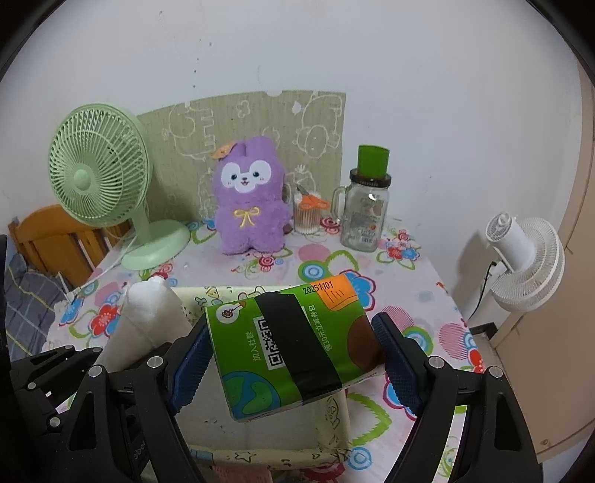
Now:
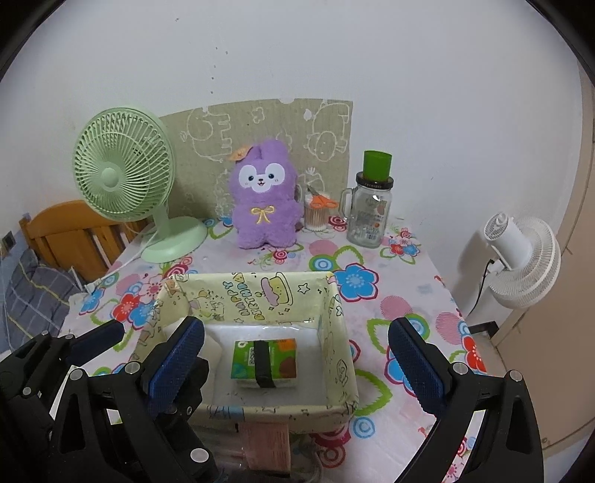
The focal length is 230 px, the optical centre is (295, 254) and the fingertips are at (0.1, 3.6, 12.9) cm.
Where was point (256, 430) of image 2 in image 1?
[233, 475]
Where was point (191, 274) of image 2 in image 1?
[166, 286]
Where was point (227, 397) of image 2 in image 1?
[204, 425]
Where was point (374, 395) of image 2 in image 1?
[371, 422]
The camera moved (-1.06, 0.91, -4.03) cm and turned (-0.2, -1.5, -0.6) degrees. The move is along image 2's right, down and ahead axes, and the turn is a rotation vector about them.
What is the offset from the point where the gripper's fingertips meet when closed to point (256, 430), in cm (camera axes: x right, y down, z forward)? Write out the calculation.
In image 1: (233, 475)
Lens distortion: too large to triangulate
Depth by eye ≈ 13.7 cm
Right of the camera ≈ -3.0 cm
Down from the camera ≈ 13.7 cm
From the fingertips = (right, down, depth) - fingertips = (-3.0, 13.7, 13.7) - (0.1, 3.6, 12.9) = (-3.1, 10.1, 0.8) cm
If I closed now, would that point be between the fingertips? no
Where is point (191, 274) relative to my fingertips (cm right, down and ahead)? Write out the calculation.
In image 1: (166, 286)
Lens distortion: too large to triangulate
Depth by eye ≈ 24.5 cm
Right of the camera ≈ -12.1 cm
Down from the camera ≈ 2.3 cm
From the fingertips = (right, down, depth) - fingertips = (-12.1, 2.3, 24.5) - (0.1, 3.6, 12.9) = (-12.2, -1.3, 11.6) cm
If I closed now, would that point be between the fingertips? no
